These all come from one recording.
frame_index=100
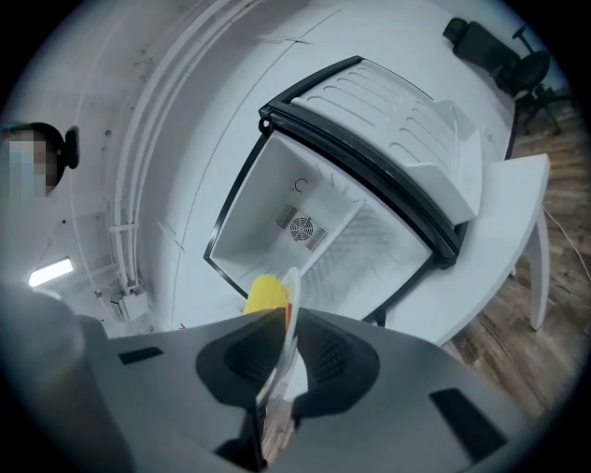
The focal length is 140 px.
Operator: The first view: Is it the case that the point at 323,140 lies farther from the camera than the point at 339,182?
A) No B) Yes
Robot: A) No
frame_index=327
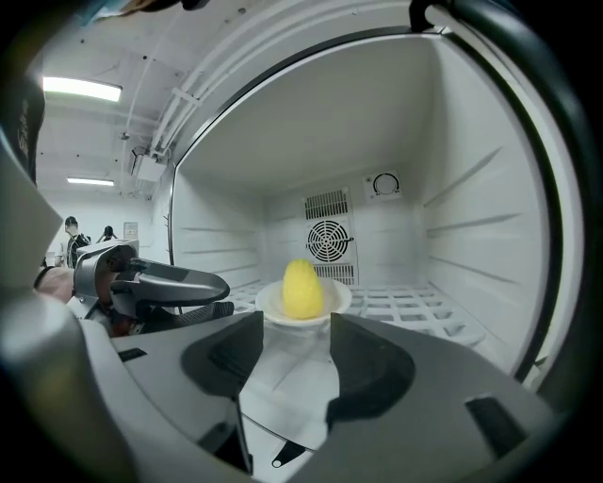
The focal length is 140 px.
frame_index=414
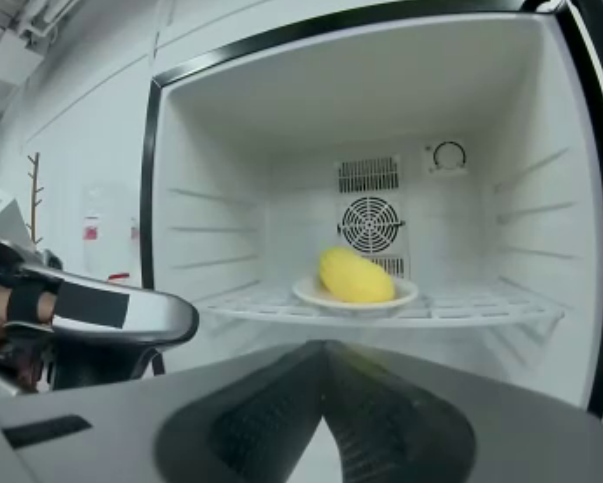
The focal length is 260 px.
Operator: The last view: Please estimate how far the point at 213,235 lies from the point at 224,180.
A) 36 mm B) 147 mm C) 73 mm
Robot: C) 73 mm
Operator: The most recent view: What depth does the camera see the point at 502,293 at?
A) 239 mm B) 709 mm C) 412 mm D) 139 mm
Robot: A) 239 mm
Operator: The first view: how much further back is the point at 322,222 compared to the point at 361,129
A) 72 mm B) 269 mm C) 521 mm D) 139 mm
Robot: B) 269 mm
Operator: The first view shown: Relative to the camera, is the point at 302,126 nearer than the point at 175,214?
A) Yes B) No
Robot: A) Yes
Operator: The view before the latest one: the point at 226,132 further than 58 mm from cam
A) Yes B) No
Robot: A) Yes
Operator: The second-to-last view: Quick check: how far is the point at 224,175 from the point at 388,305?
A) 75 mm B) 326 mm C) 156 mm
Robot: B) 326 mm
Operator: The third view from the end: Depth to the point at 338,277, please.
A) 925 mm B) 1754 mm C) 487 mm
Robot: C) 487 mm
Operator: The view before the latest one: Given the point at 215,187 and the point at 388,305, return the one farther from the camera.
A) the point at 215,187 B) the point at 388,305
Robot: A) the point at 215,187
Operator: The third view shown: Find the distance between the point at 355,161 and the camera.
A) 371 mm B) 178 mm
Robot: A) 371 mm
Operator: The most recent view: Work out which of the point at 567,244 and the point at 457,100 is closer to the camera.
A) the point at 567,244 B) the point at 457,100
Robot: A) the point at 567,244
